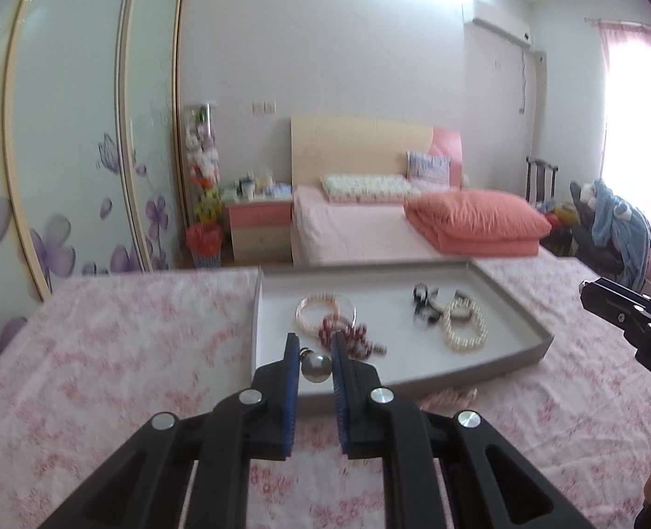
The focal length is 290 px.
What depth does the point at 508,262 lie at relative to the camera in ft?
1.641

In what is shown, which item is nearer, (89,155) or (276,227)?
(89,155)

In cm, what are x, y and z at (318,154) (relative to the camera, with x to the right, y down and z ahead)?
(-4.7, -83.4, 206.3)

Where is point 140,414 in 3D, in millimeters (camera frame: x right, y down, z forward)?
(-165, 134, 190)

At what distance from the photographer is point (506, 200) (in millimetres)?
1259

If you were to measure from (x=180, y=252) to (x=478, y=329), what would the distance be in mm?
2144

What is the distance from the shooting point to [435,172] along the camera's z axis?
2124 millimetres

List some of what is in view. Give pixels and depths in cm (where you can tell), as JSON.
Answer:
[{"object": "white pearl bracelet", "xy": [464, 330]}, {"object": "grey tray", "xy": [521, 362], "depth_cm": 24.2}, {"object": "rose bangle", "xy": [324, 311]}, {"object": "dark red bead bracelet", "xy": [348, 339]}, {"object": "pink bead bracelet", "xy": [449, 395]}, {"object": "round silver bead pendant", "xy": [315, 368], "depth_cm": 11.4}]

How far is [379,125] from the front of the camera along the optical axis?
2043 mm

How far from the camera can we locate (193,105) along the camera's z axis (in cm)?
169.4

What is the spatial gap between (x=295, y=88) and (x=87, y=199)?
1652 millimetres

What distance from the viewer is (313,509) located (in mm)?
140

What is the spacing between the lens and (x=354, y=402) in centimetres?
7.3

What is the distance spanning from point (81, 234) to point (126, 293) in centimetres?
81.7

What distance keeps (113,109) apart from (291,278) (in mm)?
1368

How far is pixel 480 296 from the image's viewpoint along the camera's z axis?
0.382 metres

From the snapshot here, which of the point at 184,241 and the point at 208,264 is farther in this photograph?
the point at 184,241

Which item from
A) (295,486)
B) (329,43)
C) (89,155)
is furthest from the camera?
(329,43)
